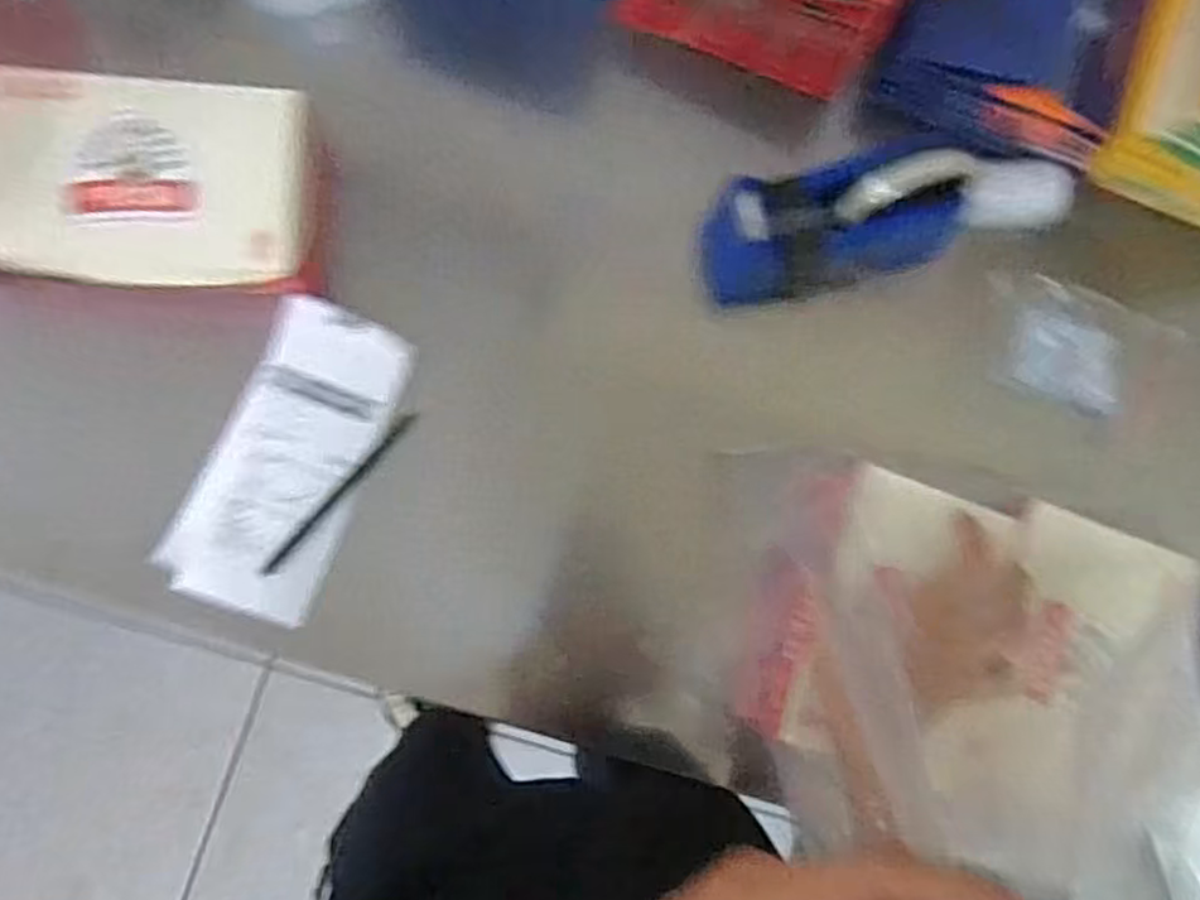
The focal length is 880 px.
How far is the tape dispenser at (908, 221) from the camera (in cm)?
56.1
